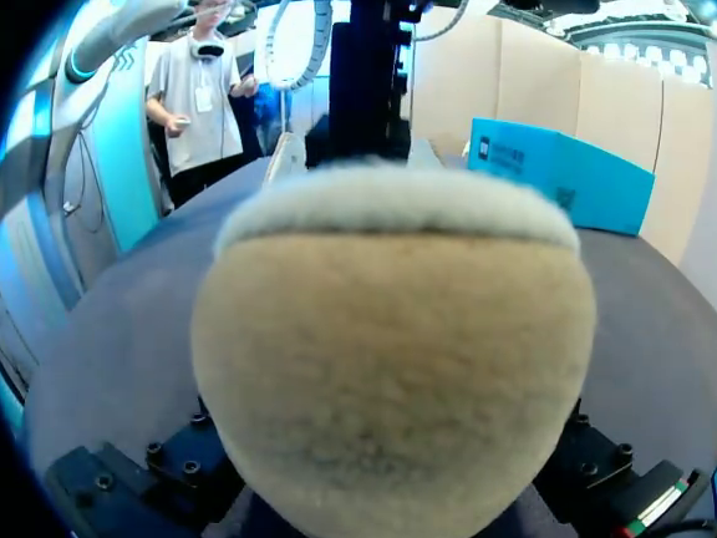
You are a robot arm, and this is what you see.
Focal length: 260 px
less depth (the spot at pixel (352, 409) vs the spot at pixel (255, 115)): The spot at pixel (352, 409)
shallower of the spot at pixel (560, 148) and the spot at pixel (527, 143): The spot at pixel (560, 148)
the spot at pixel (239, 179) distance from viewpoint: 56.5 cm
